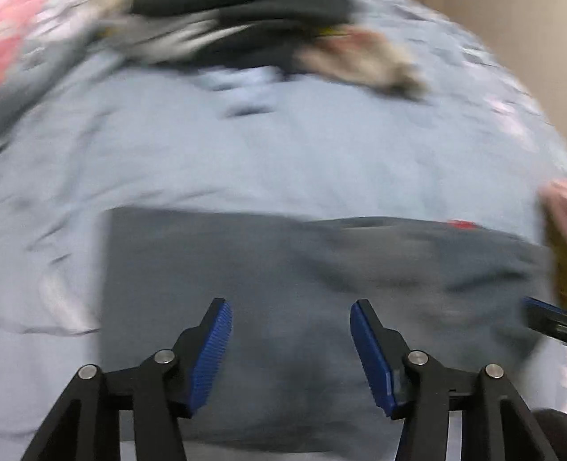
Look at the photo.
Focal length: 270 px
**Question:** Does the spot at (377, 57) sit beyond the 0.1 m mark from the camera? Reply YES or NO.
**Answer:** YES

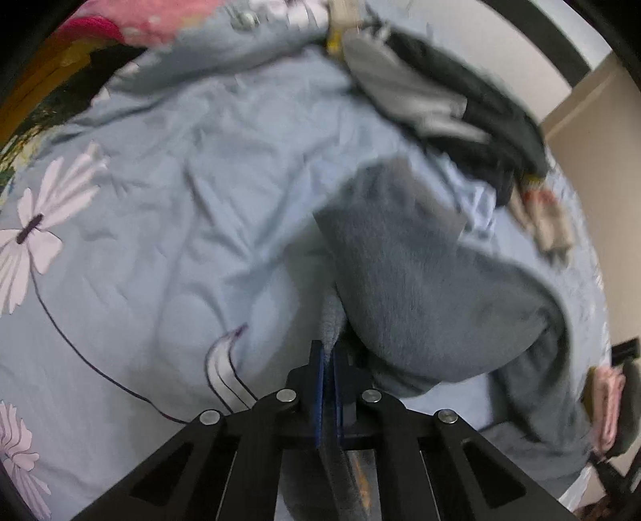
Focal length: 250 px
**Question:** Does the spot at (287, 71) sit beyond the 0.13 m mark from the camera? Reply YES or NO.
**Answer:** YES

